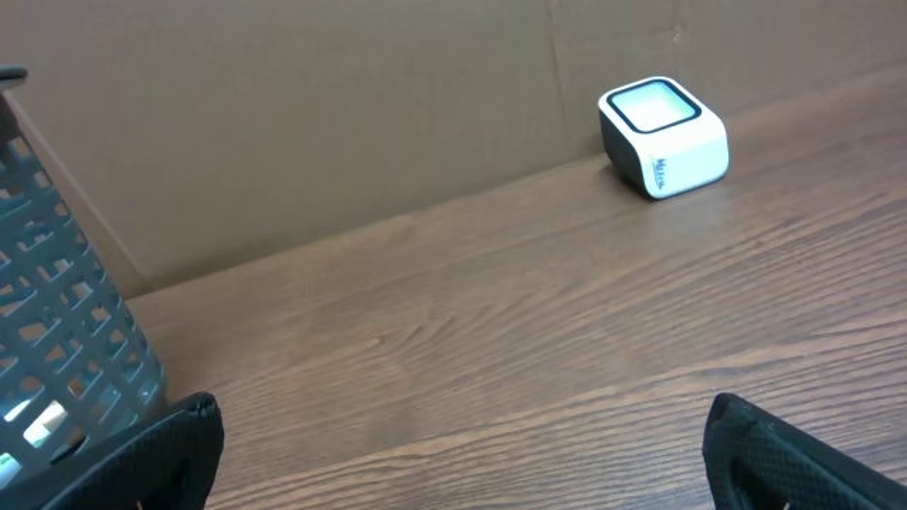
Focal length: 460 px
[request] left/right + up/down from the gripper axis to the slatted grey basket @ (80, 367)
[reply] Left: 24.4 centimeters, down: 12.3 centimeters.
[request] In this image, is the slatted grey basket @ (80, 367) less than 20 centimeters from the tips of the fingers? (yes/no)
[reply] No.
